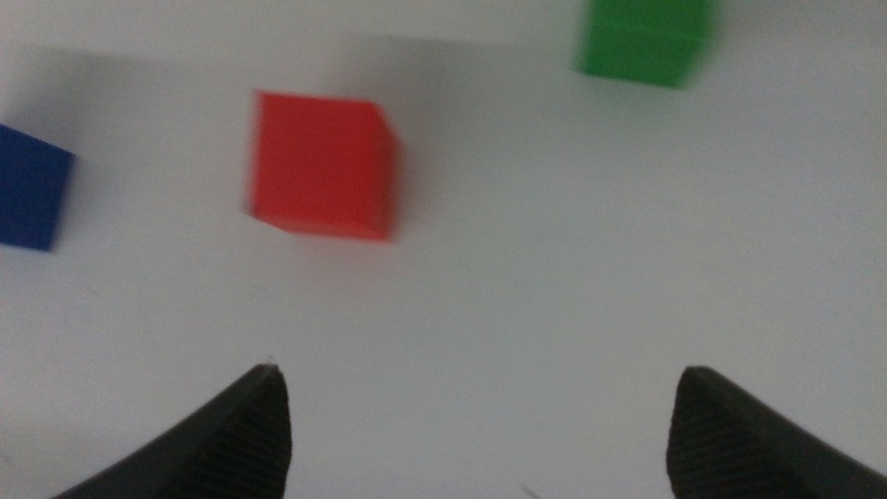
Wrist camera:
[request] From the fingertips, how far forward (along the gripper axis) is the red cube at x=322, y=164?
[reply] 137 mm
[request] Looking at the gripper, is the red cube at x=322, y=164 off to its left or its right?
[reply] Left
